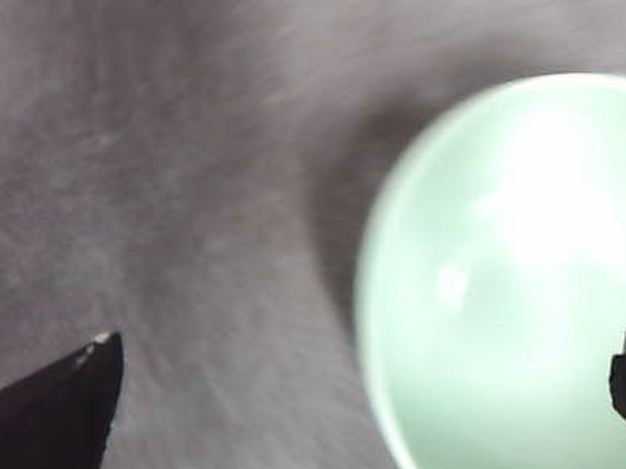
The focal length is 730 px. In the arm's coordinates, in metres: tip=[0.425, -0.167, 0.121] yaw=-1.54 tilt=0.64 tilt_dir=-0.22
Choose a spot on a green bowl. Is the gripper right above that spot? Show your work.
Green bowl: at (566, 211)
Where the gripper would land: (312, 377)
Error right in the picture ≈ 0.083 m
Error up in the picture ≈ 0.053 m
Picture right, in the arm's axes = (cos(yaw), sin(yaw)) = (cos(-1.54), sin(-1.54)) = (0.031, -1.000)
Picture up, in the arm's axes = (-sin(yaw), cos(yaw)) = (1.000, 0.031)
Move = error right * picture right + error up * picture up = 0.083 * (0.031, -1.000) + 0.053 * (1.000, 0.031) = (0.056, -0.081) m
New position = tip + move = (0.425, -0.167) + (0.056, -0.081) = (0.481, -0.248) m
Length of the move = sqrt(0.056^2 + (-0.081)^2) = 0.098 m
Lined up (within 0.02 m)? 0.098 >= 0.02, so no
